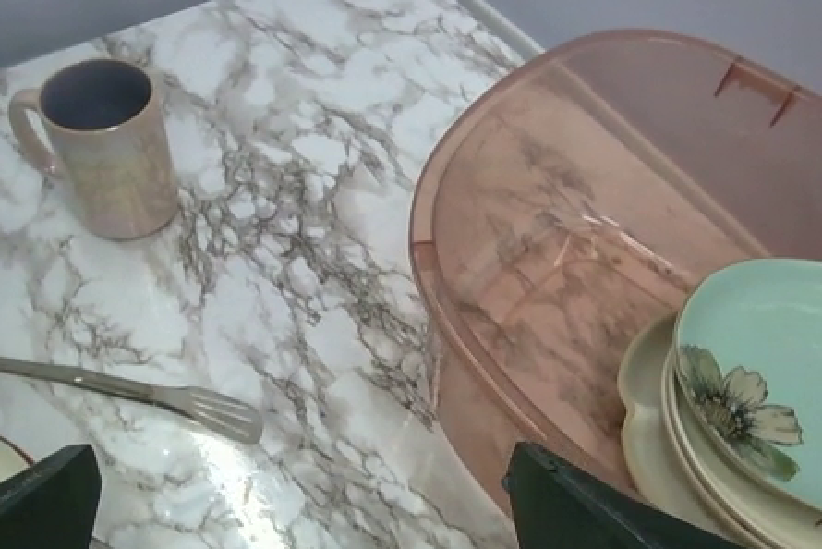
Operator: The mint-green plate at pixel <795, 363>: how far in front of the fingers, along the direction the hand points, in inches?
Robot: 8.6in
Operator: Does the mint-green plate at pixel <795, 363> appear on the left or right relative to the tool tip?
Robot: right
